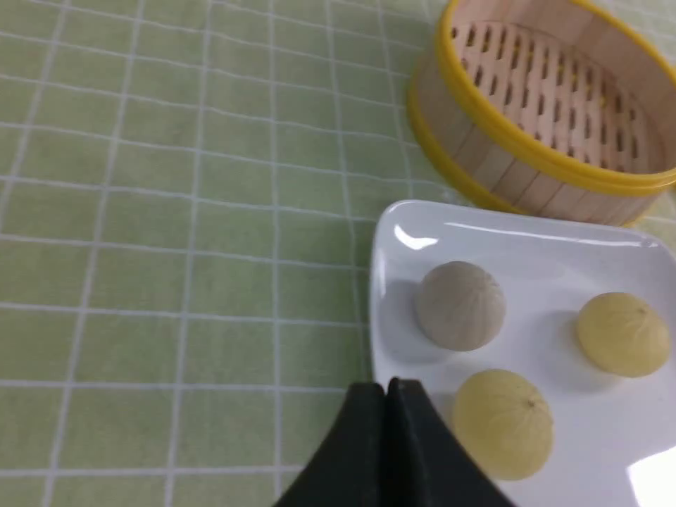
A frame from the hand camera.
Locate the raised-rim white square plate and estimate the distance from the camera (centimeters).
column 670, row 416, 38 cm
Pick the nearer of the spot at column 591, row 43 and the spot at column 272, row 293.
the spot at column 272, row 293
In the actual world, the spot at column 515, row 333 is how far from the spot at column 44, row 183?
29 cm
